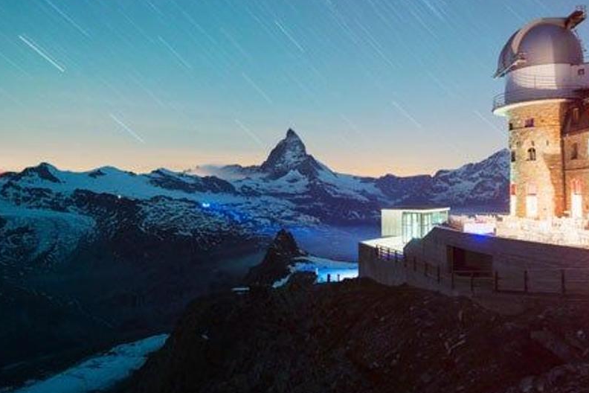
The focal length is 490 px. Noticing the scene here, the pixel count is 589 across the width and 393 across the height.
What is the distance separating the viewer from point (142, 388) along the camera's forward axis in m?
40.3

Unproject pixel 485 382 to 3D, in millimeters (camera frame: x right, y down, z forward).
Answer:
(5077, 4919, 13028)

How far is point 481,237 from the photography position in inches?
923

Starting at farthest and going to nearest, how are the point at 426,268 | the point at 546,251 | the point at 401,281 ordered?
the point at 401,281
the point at 426,268
the point at 546,251

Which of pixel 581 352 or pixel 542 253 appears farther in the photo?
pixel 542 253

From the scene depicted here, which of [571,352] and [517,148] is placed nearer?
[571,352]

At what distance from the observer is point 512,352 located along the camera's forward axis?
1332 centimetres

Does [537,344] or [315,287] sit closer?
[537,344]

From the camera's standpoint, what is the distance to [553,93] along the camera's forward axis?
31194 mm

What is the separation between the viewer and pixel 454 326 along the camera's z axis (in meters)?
17.1

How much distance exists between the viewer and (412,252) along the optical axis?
31.9 meters

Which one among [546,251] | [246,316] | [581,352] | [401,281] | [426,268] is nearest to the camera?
[581,352]

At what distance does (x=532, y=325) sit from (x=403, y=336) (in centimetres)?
552

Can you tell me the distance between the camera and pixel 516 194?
111 ft

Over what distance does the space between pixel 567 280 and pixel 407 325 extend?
20.0ft

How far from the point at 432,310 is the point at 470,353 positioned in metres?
4.53

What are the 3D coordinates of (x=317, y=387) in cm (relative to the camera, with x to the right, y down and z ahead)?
(94, 738, 1966)

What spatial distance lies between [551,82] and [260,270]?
46223 millimetres

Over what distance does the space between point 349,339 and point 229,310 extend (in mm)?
16441

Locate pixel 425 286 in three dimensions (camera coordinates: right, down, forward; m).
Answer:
(6.49, 4.41, 24.17)

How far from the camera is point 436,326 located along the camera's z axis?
58.1ft

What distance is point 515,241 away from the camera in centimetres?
2117

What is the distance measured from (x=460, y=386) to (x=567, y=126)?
24.4 meters
